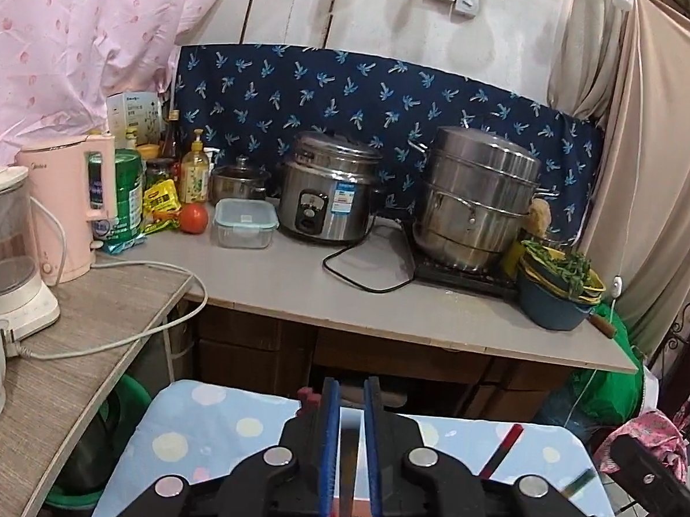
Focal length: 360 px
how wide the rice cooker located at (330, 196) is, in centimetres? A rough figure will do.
25 cm
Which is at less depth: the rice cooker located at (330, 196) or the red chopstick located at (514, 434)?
The red chopstick
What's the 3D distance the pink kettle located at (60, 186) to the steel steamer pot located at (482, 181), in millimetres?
814 mm
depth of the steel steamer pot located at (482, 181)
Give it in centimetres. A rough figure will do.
71 cm
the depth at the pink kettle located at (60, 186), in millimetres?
409 mm
